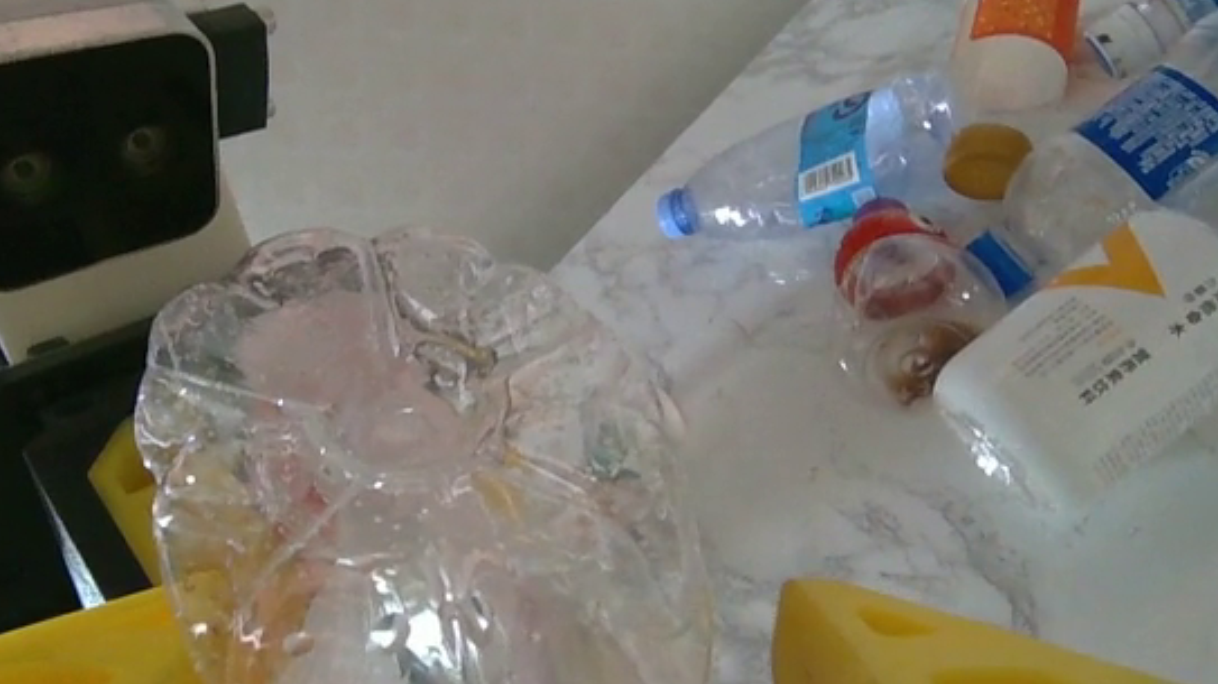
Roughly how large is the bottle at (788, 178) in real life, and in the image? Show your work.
True size ≈ 19.4 cm
Endpoints: (660, 226), (953, 119)
Size in pixels = √((953 − 660)² + (226 − 119)²) = 312 px
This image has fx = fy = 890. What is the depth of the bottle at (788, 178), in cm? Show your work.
Distance = focal length × true size ÷ size in pixels = 890 × 19.4 ÷ 312 = 55.3 cm
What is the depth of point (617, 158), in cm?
82.2
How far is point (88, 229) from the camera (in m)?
0.145
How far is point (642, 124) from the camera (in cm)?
82.2
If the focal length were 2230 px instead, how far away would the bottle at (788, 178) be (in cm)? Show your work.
Distance = focal length × true size ÷ size in pixels = 2230 × 19.4 ÷ 312 = 138.7 cm
